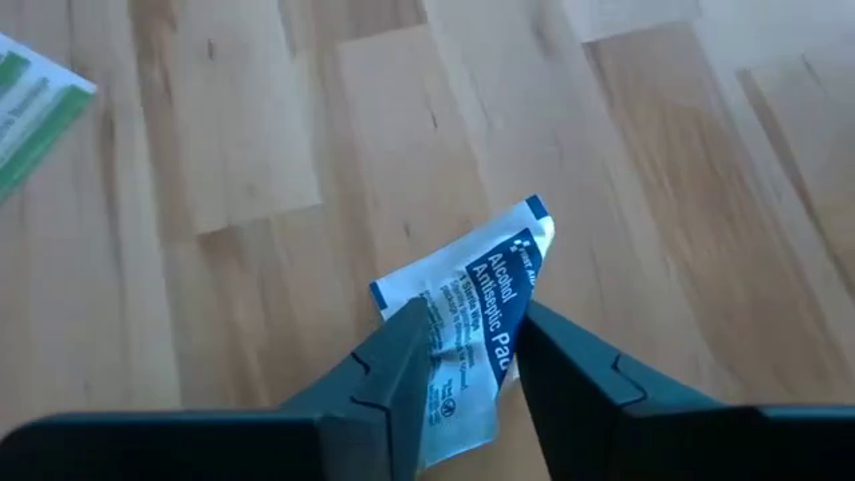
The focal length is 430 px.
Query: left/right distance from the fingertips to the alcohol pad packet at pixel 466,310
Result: 4 millimetres left
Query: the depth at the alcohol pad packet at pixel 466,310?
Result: about 94 millimetres
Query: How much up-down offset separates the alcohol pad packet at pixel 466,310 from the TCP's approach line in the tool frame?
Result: 8 millimetres up
